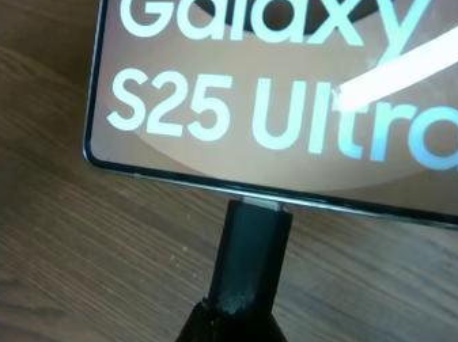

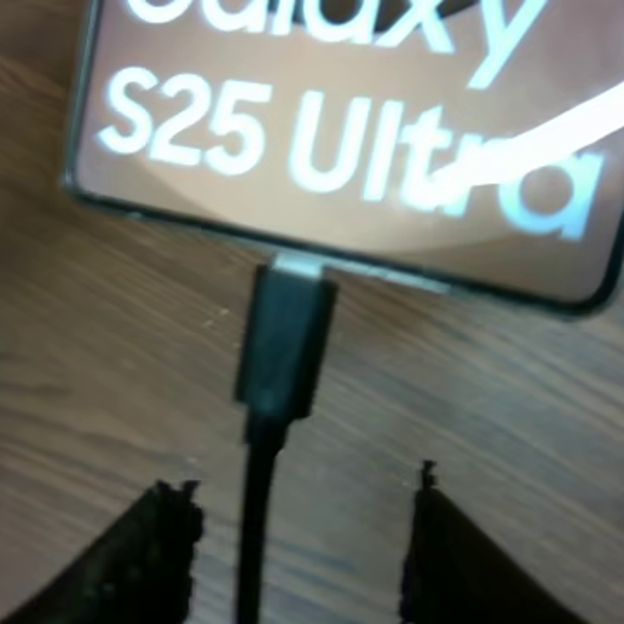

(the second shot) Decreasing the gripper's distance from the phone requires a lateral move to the right.
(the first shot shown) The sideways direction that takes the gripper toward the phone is right.
